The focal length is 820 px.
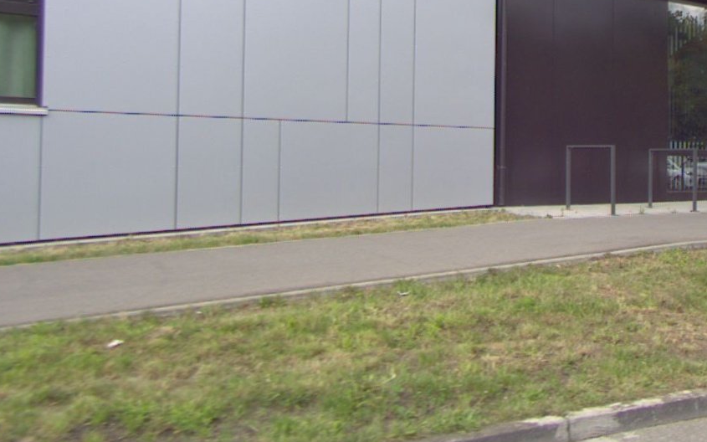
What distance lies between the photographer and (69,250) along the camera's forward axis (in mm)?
8147

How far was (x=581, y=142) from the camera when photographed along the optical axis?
462 inches

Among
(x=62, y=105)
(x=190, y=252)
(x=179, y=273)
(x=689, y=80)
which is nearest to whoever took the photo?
(x=179, y=273)

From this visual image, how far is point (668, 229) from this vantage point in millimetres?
8040

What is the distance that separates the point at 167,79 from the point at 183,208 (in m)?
1.32

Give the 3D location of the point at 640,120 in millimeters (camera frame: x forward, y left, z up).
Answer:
(12287, -4475, 1473)

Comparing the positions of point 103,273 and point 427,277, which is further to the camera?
point 103,273

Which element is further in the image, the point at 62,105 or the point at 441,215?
the point at 441,215

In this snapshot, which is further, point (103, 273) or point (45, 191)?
point (45, 191)

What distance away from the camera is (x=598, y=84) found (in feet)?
39.1

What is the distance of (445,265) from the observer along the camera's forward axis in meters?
6.59

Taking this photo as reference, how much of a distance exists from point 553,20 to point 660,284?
6.24 metres

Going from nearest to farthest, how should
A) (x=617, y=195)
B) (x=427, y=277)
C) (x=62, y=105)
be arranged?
(x=427, y=277) → (x=62, y=105) → (x=617, y=195)

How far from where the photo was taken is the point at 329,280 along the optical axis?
625 cm

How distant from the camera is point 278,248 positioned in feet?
25.8

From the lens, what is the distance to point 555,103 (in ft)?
37.8

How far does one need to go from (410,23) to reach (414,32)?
119mm

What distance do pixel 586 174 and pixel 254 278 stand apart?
22.7 feet

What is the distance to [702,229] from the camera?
8.09m

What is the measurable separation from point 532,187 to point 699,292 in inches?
220

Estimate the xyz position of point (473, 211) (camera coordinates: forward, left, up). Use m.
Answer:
(10.10, -1.49, 0.10)

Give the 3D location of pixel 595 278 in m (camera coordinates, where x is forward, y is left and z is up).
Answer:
(6.31, -1.89, -0.45)

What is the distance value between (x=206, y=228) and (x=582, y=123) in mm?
5741
